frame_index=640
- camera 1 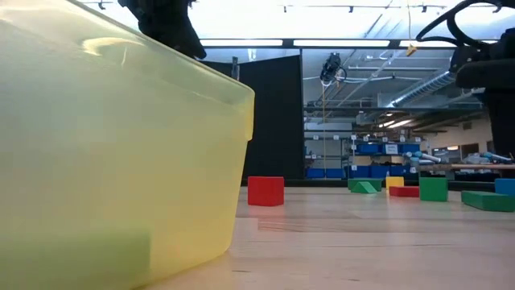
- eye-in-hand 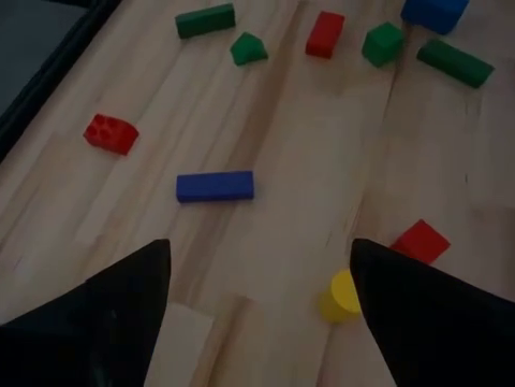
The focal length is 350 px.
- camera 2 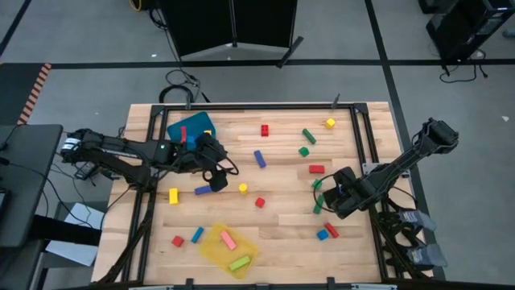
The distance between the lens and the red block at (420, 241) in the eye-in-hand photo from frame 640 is 29 centimetres.
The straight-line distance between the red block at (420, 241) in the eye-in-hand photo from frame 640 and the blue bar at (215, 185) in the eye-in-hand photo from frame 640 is 18 centimetres.
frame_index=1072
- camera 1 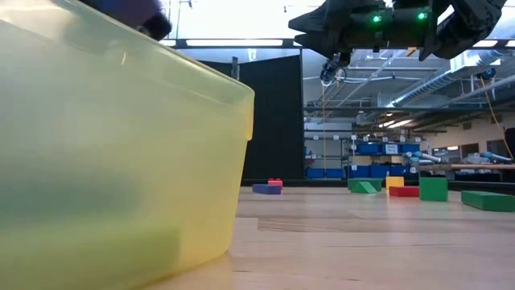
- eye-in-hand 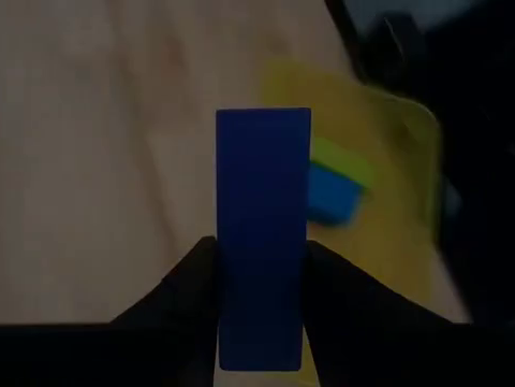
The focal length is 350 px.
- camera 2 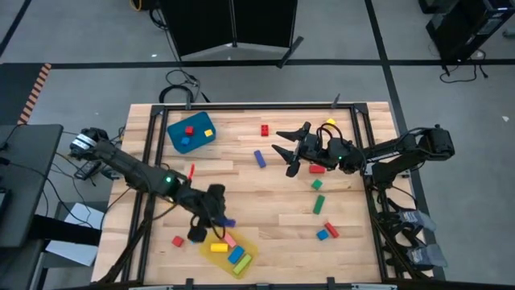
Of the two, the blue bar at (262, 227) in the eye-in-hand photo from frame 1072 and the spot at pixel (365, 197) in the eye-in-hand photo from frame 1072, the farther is the spot at pixel (365, 197) in the eye-in-hand photo from frame 1072.
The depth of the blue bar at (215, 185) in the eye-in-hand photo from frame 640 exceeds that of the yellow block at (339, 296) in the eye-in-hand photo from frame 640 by 9 centimetres.
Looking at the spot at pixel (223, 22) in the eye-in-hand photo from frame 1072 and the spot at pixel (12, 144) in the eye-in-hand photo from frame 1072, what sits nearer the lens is the spot at pixel (12, 144) in the eye-in-hand photo from frame 1072.
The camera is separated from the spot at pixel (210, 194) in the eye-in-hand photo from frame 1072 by 26 centimetres.
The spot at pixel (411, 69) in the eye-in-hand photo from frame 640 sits 41 centimetres from the camera.
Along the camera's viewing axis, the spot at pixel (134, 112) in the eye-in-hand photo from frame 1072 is 26 centimetres out.
